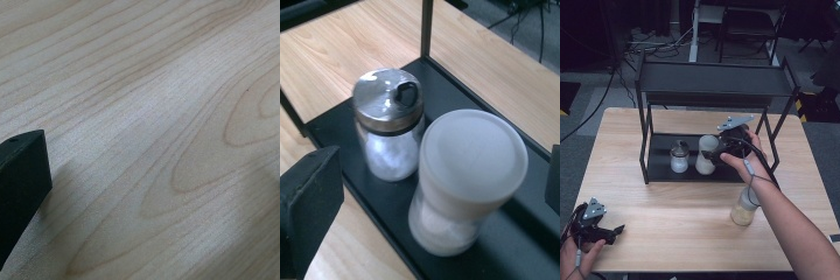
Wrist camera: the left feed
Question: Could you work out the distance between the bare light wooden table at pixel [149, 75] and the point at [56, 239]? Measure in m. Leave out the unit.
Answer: 0.080

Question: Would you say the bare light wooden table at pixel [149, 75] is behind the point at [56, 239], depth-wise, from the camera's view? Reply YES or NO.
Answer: YES

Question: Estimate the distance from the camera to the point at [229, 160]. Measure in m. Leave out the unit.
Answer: 0.101

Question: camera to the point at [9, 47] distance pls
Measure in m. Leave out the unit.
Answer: 0.129

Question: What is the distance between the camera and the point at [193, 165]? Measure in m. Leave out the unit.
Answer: 0.100

